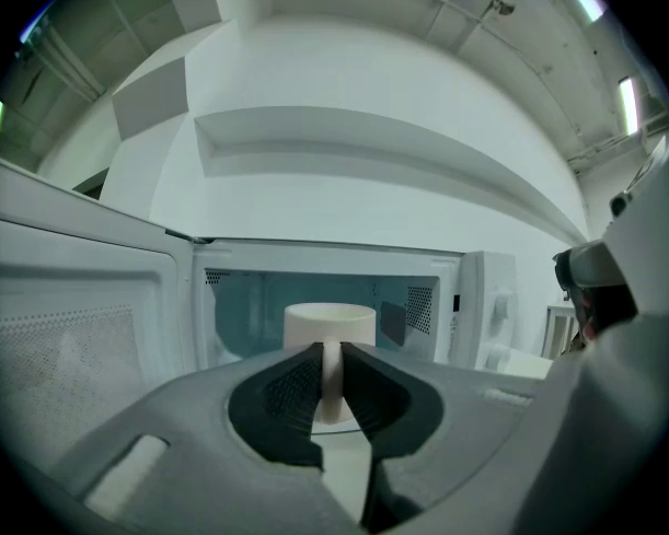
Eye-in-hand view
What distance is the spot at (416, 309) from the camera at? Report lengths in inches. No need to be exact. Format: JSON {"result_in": 9}
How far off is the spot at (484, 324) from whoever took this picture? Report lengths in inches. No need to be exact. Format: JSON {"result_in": 7}
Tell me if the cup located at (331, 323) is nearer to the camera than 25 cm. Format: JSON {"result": true}
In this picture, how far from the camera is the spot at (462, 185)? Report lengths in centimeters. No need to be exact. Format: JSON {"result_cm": 60}
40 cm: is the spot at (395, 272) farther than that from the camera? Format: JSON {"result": false}
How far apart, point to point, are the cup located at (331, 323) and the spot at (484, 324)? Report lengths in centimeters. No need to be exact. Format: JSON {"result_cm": 21}
